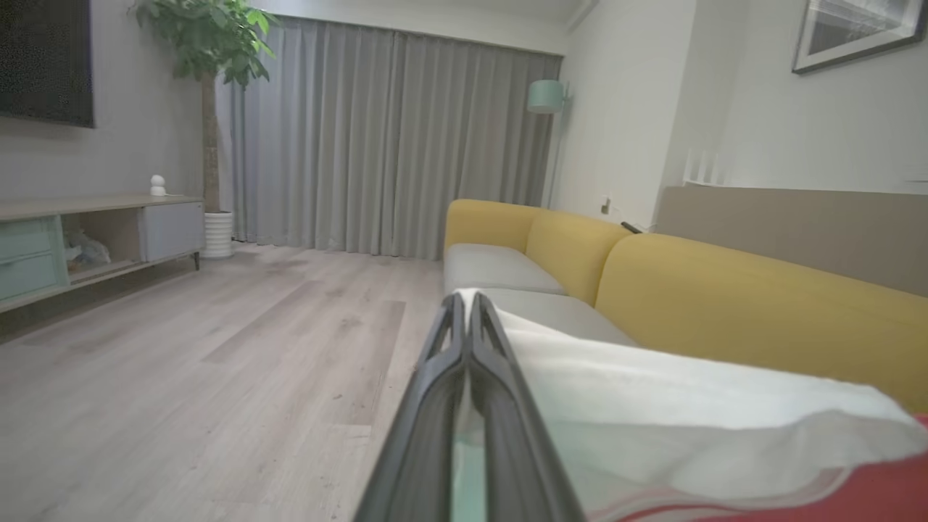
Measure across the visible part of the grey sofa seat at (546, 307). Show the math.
Real size ≈ 55.9 cm
Edges: (493, 288), (630, 337)
Size in pixels = √((630 − 493)² + (337 − 288)²) = 145 px
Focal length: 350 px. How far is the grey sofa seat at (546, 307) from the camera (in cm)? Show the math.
Distance from the camera = focal length × real size ÷ size in pixels = 350 × 55.9 ÷ 145 = 134.9 cm
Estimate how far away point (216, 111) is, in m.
2.671
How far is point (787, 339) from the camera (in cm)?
70.8
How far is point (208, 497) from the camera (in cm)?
80.2
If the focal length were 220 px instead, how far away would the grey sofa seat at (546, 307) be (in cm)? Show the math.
Distance from the camera = focal length × real size ÷ size in pixels = 220 × 55.9 ÷ 145 = 84.8 cm
